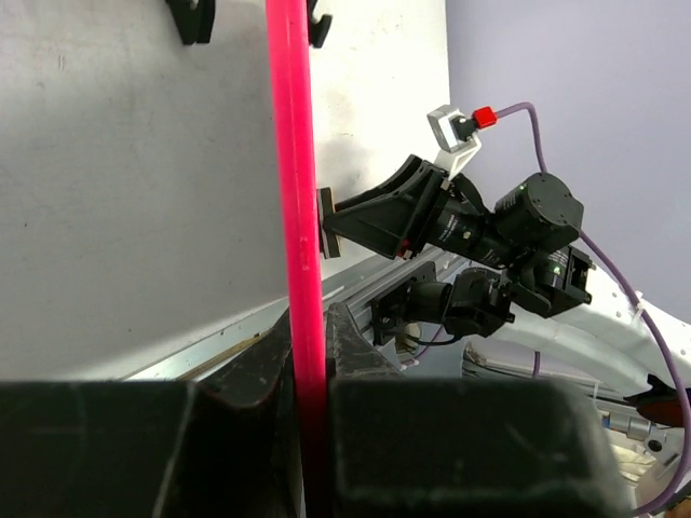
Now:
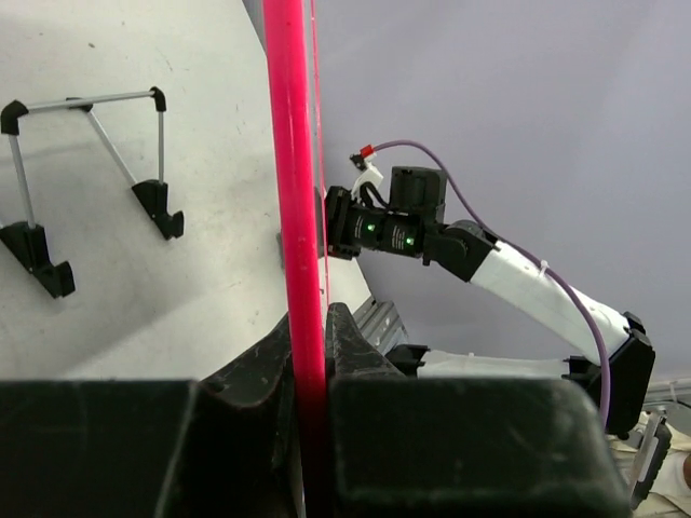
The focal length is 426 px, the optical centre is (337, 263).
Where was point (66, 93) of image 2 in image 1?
out of view
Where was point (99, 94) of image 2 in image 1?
out of view
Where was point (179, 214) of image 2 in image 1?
[327, 18]
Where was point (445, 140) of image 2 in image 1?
[610, 67]
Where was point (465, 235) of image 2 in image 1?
moved
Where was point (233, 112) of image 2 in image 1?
out of view
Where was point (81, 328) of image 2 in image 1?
[198, 95]
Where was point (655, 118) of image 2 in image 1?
out of view
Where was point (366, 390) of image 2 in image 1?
on the gripper
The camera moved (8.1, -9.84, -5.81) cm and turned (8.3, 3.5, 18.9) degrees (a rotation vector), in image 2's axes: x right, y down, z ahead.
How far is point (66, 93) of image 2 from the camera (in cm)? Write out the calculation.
Match in image 1: out of view, so can't triangulate
Depth by eye ≈ 44.4 cm
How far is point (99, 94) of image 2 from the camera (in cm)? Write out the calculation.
Match in image 1: out of view, so can't triangulate
Depth by eye ≈ 47.8 cm
